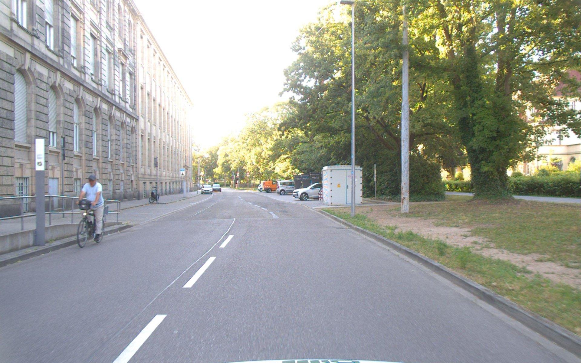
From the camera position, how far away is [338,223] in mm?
18794

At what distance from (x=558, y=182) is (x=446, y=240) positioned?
29.3m

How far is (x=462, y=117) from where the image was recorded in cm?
2286

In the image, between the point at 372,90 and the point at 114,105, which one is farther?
the point at 114,105

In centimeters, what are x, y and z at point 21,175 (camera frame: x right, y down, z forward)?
(-1134, -11, 2026)

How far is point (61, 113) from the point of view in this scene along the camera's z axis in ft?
81.6

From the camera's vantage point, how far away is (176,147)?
69.1 m

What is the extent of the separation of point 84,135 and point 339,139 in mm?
19853

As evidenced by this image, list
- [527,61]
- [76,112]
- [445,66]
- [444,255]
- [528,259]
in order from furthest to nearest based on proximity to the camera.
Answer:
[76,112], [445,66], [527,61], [444,255], [528,259]

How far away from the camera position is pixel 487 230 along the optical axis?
44.6ft

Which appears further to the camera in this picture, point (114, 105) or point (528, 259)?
point (114, 105)

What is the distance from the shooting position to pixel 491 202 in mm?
21350

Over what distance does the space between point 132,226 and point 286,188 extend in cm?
4629

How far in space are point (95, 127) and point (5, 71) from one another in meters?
12.9

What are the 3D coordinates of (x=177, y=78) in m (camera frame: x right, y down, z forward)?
(-16.26, -13.12, 67.26)

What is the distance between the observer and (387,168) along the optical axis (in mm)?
36837

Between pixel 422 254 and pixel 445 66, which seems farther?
pixel 445 66

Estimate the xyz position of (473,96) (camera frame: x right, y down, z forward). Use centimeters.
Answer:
(792, -350, 2173)

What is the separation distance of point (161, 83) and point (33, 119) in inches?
1416

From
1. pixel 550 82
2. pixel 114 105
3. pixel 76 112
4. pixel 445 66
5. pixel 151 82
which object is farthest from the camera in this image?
pixel 151 82

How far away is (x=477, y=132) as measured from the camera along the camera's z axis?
2108 cm

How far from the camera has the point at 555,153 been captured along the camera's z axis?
2201 inches

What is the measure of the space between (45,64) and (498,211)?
2033cm
